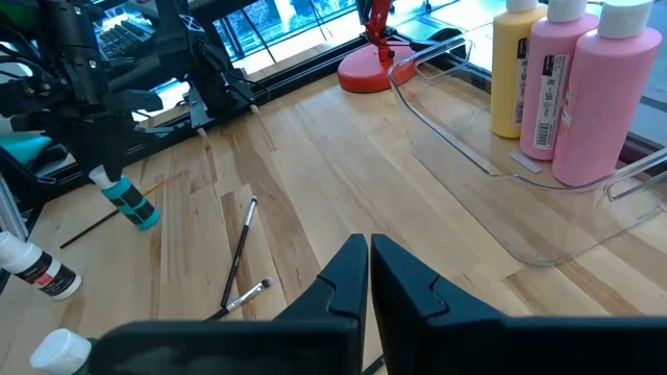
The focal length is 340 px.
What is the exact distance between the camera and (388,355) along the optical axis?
0.082m

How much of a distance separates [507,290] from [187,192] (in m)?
0.442

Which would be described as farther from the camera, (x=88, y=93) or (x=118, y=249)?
(x=118, y=249)

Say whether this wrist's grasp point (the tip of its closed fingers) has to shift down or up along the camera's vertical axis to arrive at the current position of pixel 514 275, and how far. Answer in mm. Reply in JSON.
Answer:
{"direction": "down", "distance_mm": 56}

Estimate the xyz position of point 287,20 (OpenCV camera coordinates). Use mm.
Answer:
(-496, -1578, 3166)

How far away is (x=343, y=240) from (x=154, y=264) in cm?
24.0

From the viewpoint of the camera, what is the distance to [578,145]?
0.966ft

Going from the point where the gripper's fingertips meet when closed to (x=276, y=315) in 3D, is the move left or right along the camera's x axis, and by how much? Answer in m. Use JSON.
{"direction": "left", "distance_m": 0.070}

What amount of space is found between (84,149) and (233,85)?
0.973ft

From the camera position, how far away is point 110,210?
1.728 ft

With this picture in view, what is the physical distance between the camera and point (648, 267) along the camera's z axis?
0.261 m

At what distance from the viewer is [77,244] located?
1.593 ft

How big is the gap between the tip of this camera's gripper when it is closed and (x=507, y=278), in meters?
0.226

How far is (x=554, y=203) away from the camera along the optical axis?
0.323 m

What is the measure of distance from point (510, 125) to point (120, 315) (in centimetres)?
48.6

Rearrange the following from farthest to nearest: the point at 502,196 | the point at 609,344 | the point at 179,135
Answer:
1. the point at 179,135
2. the point at 502,196
3. the point at 609,344

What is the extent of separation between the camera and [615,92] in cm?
25.0

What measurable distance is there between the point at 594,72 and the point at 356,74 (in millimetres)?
383

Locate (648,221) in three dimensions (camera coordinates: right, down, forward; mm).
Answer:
(265, 29, 286)

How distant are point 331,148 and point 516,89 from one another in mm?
244

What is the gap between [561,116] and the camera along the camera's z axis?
1.026 ft

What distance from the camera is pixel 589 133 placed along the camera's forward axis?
0.281 metres

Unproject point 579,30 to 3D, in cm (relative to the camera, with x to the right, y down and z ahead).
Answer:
(19.2, -12.6, 26.7)

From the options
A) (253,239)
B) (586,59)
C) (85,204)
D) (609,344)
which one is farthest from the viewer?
(85,204)

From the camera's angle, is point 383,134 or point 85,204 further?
point 85,204

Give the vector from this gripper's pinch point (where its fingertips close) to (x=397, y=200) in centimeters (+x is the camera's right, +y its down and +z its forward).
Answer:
(5.5, -0.4, 27.3)
